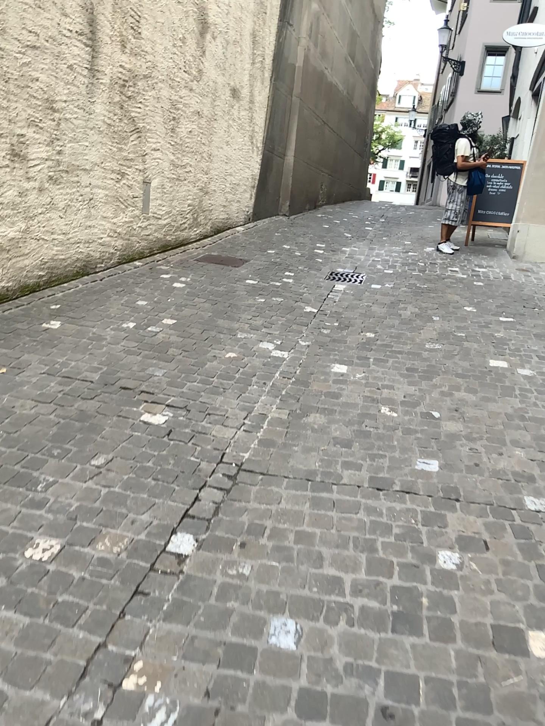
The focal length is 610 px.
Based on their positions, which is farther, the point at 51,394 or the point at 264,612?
the point at 51,394

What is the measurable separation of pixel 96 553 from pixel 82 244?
342 centimetres

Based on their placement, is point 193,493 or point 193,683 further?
point 193,493

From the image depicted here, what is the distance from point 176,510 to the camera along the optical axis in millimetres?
2232

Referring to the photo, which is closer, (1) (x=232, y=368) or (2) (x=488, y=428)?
(2) (x=488, y=428)

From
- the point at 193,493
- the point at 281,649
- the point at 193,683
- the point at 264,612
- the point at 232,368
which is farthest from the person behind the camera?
the point at 232,368

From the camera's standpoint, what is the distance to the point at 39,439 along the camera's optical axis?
8.48 ft

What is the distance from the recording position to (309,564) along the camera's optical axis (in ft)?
6.55

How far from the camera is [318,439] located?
9.35 ft

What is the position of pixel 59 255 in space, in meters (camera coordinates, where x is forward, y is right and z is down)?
(4.62, -1.61, -0.76)

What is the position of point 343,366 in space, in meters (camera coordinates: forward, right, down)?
(3.74, 0.44, 0.07)

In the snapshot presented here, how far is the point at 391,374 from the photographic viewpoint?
3.65m

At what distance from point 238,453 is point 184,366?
39.0 inches

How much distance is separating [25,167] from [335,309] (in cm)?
249

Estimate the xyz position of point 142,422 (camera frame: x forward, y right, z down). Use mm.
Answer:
(2828, -604, 315)

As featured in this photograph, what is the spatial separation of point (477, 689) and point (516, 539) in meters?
0.72

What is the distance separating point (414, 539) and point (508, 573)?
318 mm

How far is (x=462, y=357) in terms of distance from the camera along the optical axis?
399 cm

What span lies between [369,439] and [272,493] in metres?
0.68

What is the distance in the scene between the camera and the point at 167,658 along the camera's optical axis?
1.62 meters

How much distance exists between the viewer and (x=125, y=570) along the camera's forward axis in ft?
6.28

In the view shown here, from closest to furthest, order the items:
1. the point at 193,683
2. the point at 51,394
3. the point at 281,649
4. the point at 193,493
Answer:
1. the point at 193,683
2. the point at 281,649
3. the point at 193,493
4. the point at 51,394

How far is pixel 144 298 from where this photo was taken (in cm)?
467
